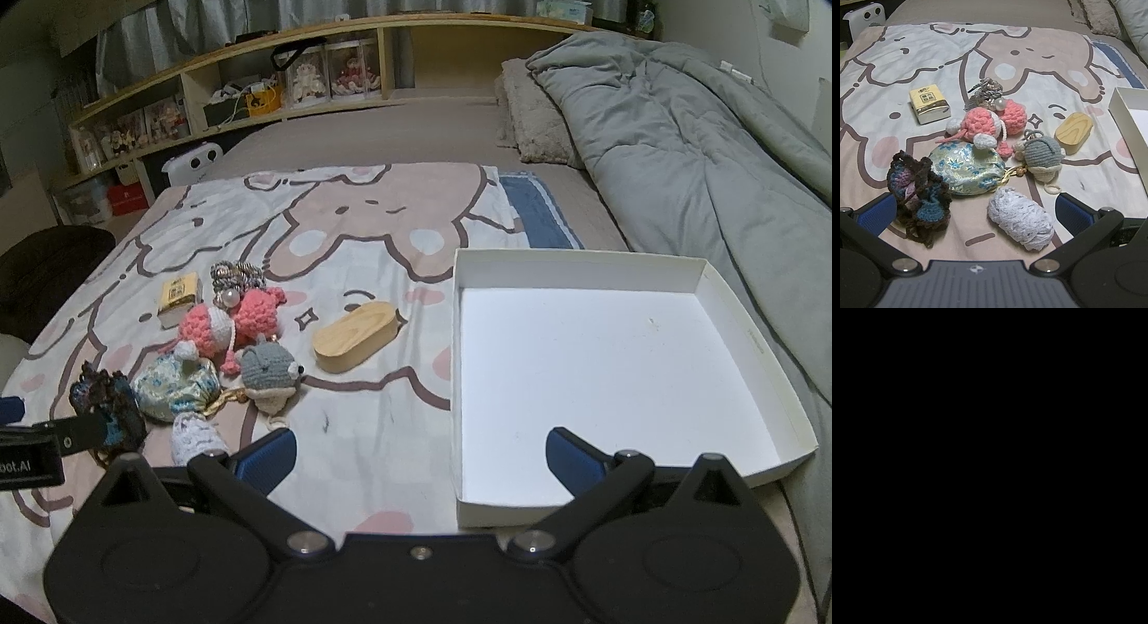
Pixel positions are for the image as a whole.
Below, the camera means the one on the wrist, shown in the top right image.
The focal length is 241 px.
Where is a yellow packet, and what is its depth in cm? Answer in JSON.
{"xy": [929, 103], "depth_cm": 38.7}
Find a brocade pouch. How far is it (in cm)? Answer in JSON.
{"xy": [967, 168], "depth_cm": 29.5}
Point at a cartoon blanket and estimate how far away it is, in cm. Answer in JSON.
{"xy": [854, 110], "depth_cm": 40.0}
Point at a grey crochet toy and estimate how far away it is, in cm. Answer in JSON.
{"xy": [1041, 155], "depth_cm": 29.5}
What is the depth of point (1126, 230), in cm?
7.9
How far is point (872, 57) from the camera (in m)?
0.537
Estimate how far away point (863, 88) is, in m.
0.447
